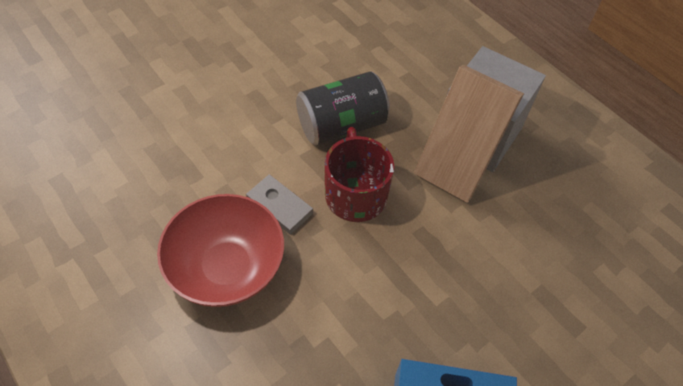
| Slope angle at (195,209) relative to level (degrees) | 73 |
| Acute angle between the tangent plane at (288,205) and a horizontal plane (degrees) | 0 |
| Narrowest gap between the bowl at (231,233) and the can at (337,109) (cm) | 13 |
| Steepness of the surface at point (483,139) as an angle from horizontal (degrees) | 63 |
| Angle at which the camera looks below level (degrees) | 57 |
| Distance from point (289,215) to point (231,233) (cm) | 7 |
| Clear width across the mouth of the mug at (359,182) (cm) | 8 |
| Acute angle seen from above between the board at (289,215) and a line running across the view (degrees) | 41 |
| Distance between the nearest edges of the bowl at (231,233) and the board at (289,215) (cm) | 2 |
